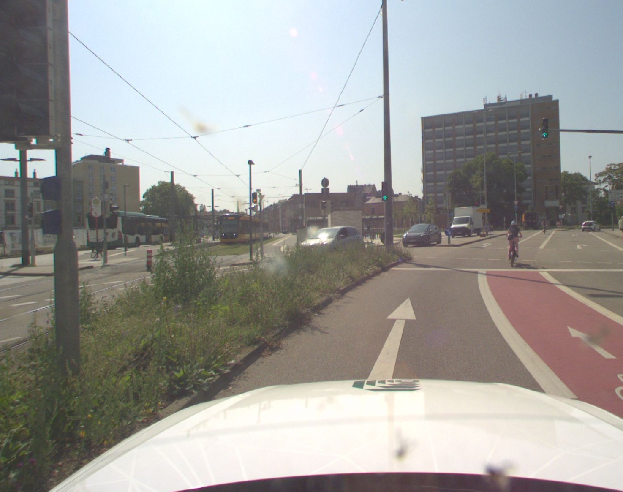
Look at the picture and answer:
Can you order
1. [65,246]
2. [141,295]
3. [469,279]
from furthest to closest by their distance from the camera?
[65,246] > [469,279] > [141,295]

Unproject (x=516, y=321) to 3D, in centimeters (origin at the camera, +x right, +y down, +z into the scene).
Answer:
(320, 117, 598)

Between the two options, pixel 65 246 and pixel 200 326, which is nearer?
pixel 200 326

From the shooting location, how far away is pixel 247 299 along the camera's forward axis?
7350 millimetres

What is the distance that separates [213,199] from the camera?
59.8 meters

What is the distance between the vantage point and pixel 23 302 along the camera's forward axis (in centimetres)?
1050

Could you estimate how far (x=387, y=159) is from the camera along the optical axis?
16660 mm

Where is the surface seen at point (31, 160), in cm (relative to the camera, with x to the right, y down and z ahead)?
(-1229, -388, 2081)

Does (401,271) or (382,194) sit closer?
(401,271)

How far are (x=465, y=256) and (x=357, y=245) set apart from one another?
242 inches

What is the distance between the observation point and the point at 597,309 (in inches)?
258

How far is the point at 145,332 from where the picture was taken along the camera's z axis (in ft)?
15.6

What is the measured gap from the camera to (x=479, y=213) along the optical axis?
44.0 metres

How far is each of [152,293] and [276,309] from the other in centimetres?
203

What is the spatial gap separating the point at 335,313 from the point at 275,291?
1.14 metres

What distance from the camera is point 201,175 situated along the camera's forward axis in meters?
31.9

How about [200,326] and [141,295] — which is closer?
[200,326]

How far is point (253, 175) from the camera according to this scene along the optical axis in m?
22.9

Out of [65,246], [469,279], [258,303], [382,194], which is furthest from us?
[65,246]

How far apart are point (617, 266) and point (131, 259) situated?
23.6m

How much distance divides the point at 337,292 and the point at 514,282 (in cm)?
486

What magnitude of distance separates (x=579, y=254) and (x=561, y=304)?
515 inches

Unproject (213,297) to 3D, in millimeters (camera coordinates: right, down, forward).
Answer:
(-1628, 890, 7683)
